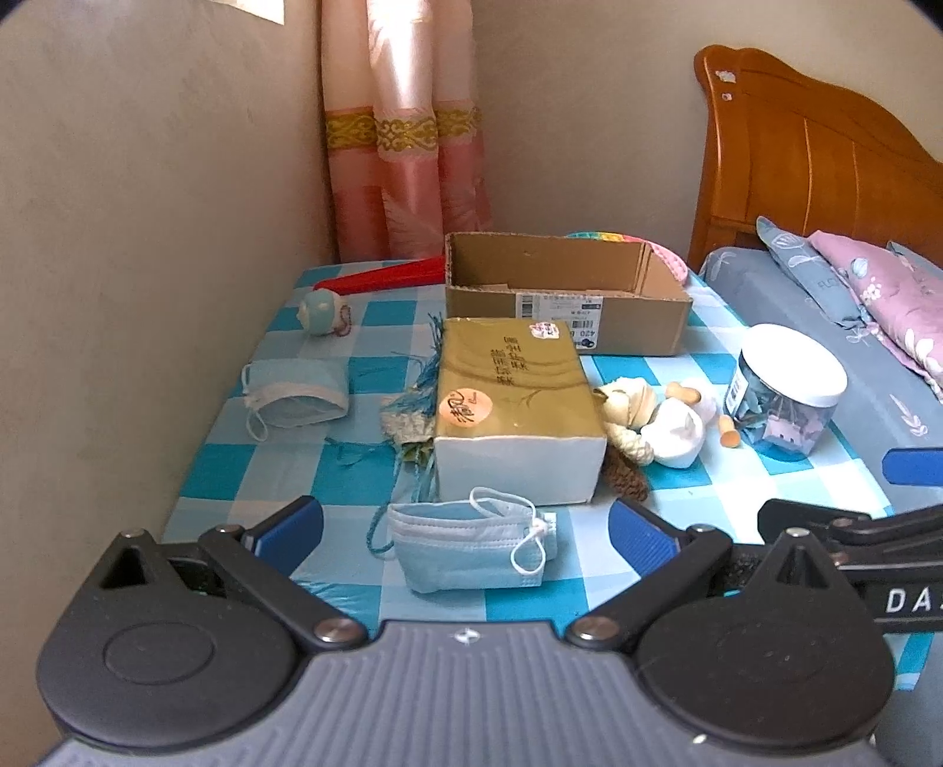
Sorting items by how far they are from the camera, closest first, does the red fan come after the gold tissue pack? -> yes
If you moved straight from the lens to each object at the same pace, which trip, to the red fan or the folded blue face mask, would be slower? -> the red fan
